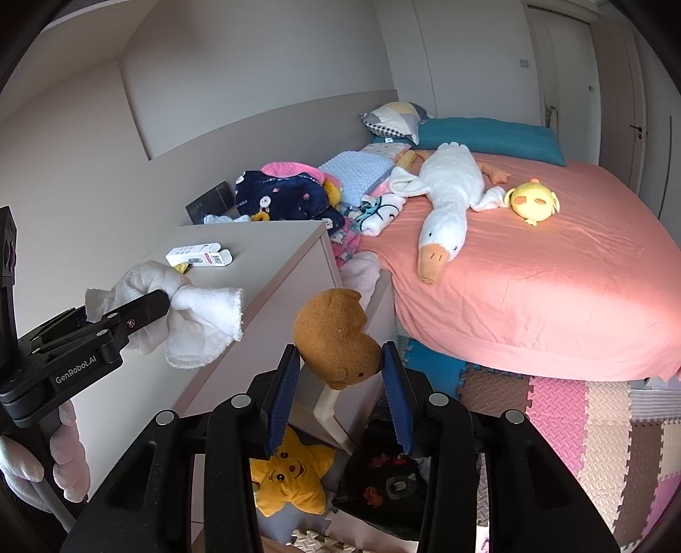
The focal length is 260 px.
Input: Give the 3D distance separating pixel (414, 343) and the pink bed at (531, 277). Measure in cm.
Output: 58.5 centimeters.
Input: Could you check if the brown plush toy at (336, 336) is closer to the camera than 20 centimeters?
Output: Yes.
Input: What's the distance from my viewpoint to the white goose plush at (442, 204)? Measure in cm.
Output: 76.5 centimeters.
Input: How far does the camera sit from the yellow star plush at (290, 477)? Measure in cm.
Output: 64.8 centimeters.
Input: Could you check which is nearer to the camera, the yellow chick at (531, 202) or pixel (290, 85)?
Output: The yellow chick at (531, 202).
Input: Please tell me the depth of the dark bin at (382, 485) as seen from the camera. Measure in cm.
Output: 62.5 centimeters.
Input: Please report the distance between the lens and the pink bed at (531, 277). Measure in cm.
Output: 59.0 centimeters.
